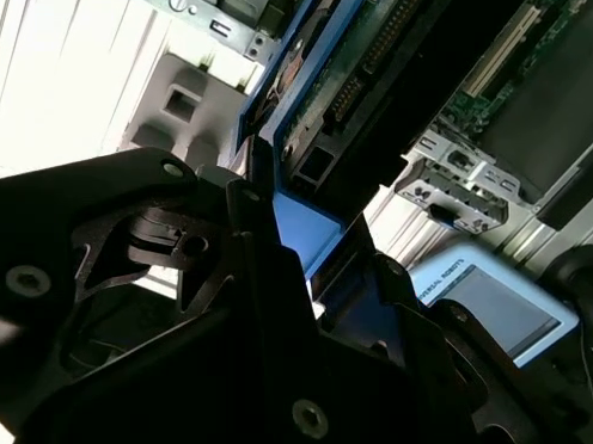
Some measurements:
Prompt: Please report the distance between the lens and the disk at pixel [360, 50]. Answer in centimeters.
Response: 13.0cm

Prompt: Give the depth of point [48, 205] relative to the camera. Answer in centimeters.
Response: 7.9cm

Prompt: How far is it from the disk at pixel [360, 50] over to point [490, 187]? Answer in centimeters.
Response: 23.3cm

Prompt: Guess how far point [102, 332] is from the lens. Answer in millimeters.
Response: 1657mm

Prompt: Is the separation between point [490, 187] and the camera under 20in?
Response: Yes

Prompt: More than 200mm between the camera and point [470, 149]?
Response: Yes

